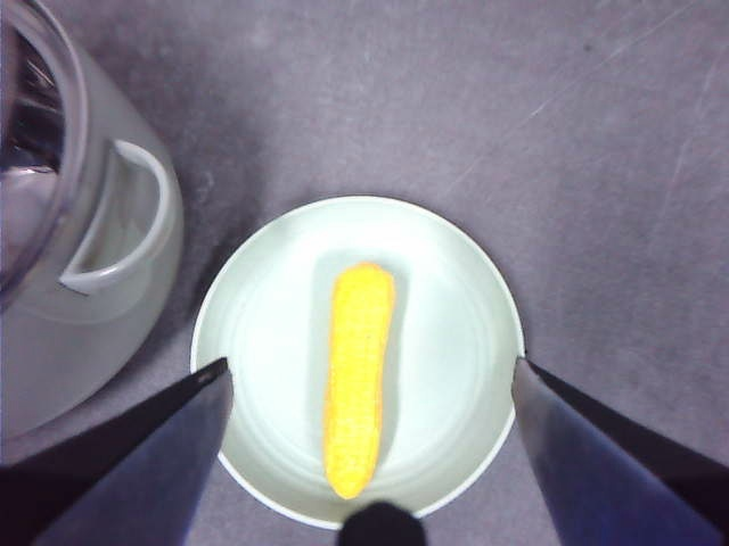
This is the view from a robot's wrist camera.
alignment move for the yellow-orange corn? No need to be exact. Left by 1 cm, down by 9 cm
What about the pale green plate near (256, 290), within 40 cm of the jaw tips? Yes
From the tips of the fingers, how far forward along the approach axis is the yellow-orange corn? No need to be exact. 13 cm
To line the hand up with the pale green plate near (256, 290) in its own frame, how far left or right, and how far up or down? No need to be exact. Left by 8 cm, down by 6 cm
